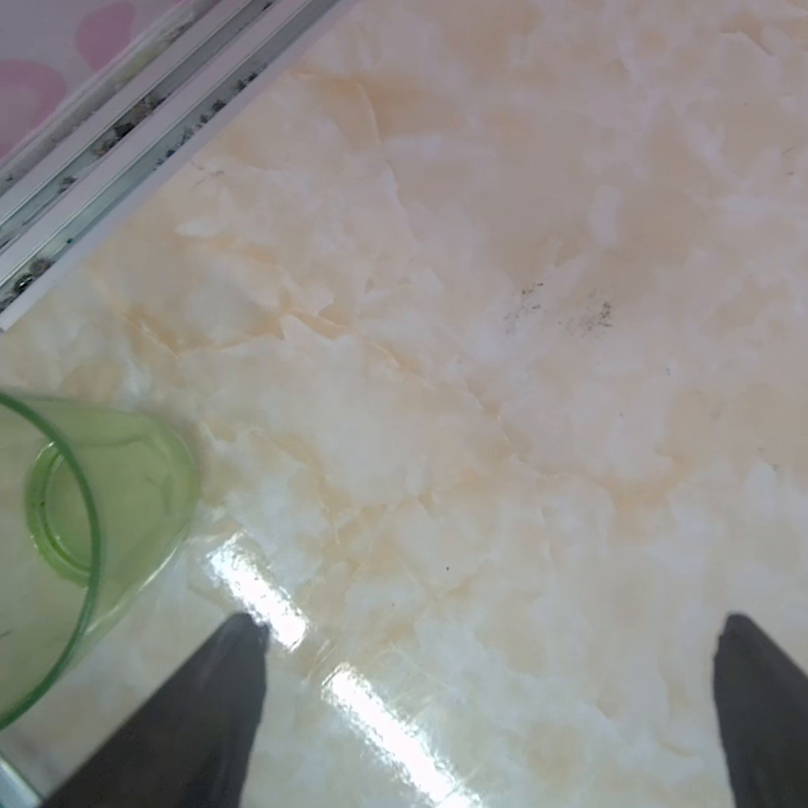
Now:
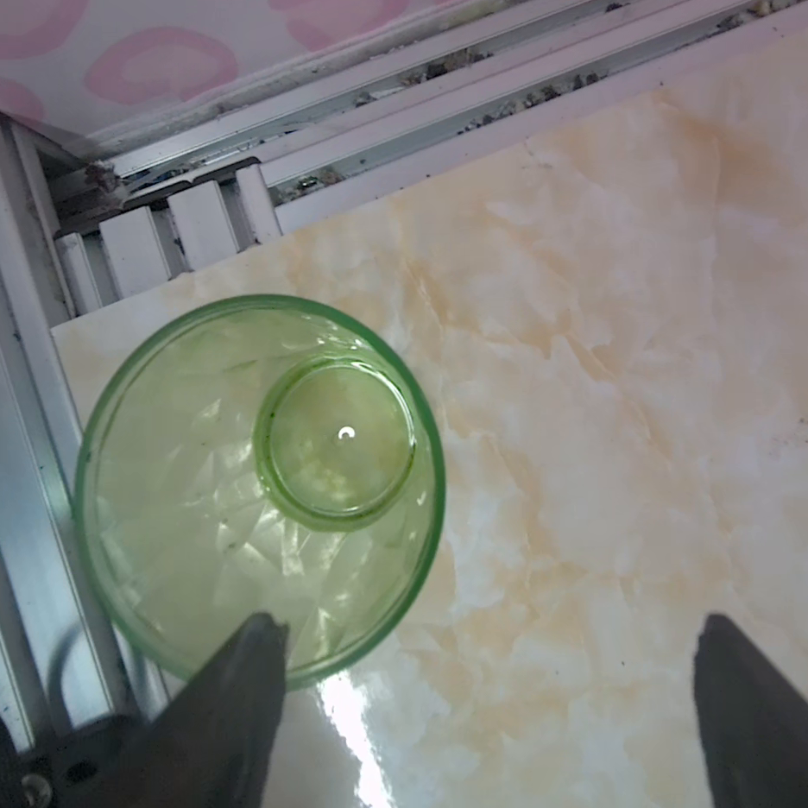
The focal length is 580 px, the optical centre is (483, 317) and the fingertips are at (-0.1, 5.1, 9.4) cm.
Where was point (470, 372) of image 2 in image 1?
[216, 382]
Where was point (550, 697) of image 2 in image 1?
[395, 627]
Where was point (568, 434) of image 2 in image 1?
[325, 396]
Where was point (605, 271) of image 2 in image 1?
[305, 241]
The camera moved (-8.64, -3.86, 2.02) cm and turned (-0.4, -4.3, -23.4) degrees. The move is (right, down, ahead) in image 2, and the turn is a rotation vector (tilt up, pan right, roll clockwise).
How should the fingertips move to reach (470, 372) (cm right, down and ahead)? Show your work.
In image 1: (216, 382)
Lens distortion: small
Corrected for the turn = (216, 382) rotated by (0.4, 4.3, 23.4) degrees = (263, 277)
Parallax in x = 263 - 470 = -207 px
Pixels from centre = 263 - 483 = -220 px
Depth = (focal length · move right - pixels from centre · move ahead) / parallax = (580 · (-8.64) - (-220) · 2.02) / (-207) = (-5011.2 - (-444.4)) / (-207) = -4566.8 / (-207) = 22.1 cm
Right of the camera = (x - centre x) · depth / focal length = (470 - 483) · 22.1 / 580 = -0.5 cm
Down from the camera = (y - centre y) · depth / focal length = (372 - 317) · 22.1 / 580 = 2.1 cm
Offset = (right, down, depth) - fingertips = (-0.5, 2.1, 22.1) - (-0.1, 5.1, 9.4) = (-0.4, -3.0, 12.7) cm
Between the fingers? no
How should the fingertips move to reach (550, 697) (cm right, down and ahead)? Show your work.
In image 1: (395, 627)
Lens distortion: small
Corrected for the turn = (395, 627) rotated by (0.4, 4.3, 23.4) degrees = (326, 566)
Parallax in x = 326 - 550 = -224 px
Pixels from centre = 326 - 483 = -157 px
Depth = (focal length · move right - pixels from centre · move ahead) / parallax = (580 · (-8.64) - (-157) · 2.02) / (-224) = (-5011.2 - (-317.14)) / (-224) = -4694.06 / (-224) = 21.0 cm
Right of the camera ≈ 2.4 cm
Down from the camera ≈ 12.9 cm
Offset = (right, down, depth) - fingertips = (2.4, 12.9, 21.0) - (-0.1, 5.1, 9.4) = (2.5, 7.8, 11.6) cm
Between the fingers? no
